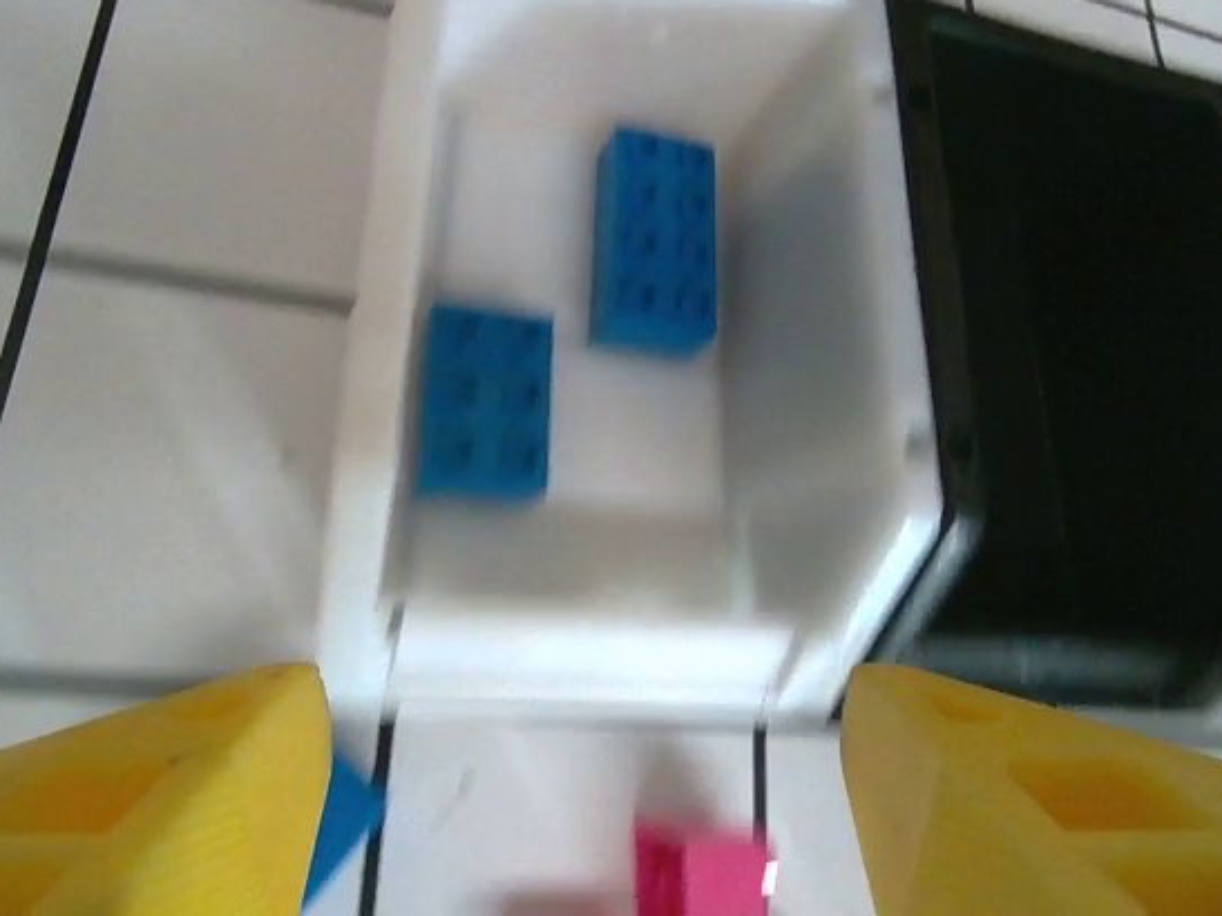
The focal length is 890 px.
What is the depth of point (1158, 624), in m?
0.261
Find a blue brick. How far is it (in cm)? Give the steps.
Pixel: (655, 206)
Opposite edges: (653, 132), (653, 351)
Size in pixels = 351 - 132 = 219 px
True size ≈ 6.5 cm
Distance from the camera = focal length × true size / size in pixels = 890 × 6.5 / 219 = 26.4 cm
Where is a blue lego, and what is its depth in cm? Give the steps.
Pixel: (488, 356)
Opposite edges: (480, 496), (492, 311)
Size in pixels = √((492 - 480)² + (496 - 311)²) = 185 px
True size ≈ 4.8 cm
Distance from the camera = focal length × true size / size in pixels = 890 × 4.8 / 185 = 23.1 cm
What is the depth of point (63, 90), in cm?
23.4
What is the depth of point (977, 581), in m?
0.268
